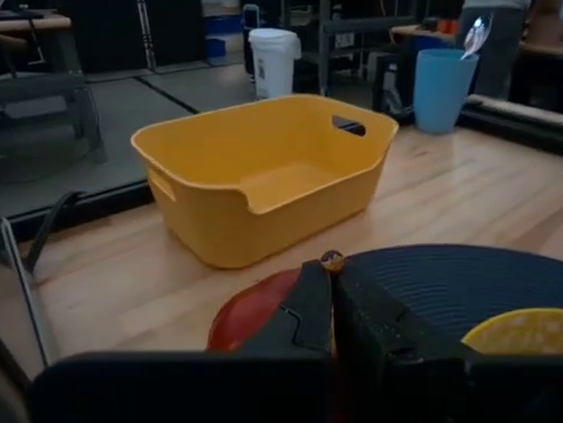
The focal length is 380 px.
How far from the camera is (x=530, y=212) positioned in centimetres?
35.3

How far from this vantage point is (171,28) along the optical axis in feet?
16.093

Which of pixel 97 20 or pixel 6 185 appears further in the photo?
pixel 97 20

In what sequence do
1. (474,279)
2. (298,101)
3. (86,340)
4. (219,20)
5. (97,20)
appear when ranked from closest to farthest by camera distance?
1. (86,340)
2. (474,279)
3. (298,101)
4. (97,20)
5. (219,20)

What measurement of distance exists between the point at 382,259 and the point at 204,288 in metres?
0.135

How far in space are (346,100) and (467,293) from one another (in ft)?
11.747

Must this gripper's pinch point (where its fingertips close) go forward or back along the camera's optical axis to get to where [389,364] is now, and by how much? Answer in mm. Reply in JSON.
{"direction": "back", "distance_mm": 52}

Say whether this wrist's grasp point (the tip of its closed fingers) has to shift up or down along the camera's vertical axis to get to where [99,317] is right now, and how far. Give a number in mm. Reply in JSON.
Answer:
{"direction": "down", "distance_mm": 49}

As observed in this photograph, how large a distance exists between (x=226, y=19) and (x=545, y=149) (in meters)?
5.907

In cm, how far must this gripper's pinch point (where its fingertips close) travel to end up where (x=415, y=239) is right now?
23.2

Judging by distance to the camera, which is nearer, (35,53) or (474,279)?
(474,279)

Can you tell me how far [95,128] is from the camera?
8.124 feet

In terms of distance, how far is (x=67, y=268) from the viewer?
29.3cm

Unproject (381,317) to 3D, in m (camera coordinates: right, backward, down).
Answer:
(0.019, -0.069, 0.020)

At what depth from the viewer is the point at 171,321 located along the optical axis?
0.246 meters

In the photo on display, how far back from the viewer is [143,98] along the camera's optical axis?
148.63 inches

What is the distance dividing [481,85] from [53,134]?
3.019 meters

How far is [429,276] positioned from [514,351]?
112 millimetres

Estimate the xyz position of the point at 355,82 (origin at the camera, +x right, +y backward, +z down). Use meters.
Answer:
(0.837, -4.221, -1.436)

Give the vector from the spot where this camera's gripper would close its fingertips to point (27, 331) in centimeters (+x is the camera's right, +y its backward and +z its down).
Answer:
(-12.8, -6.3, 3.3)

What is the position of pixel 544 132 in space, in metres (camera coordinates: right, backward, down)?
(0.351, -0.486, -0.105)

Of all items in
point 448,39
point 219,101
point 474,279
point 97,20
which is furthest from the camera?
point 97,20

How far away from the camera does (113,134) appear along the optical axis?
2887 mm

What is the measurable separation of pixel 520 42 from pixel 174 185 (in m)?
2.505

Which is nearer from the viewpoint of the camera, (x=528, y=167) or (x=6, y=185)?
(x=528, y=167)

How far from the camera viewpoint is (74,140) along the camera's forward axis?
9.129 feet

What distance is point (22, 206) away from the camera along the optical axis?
1.992m
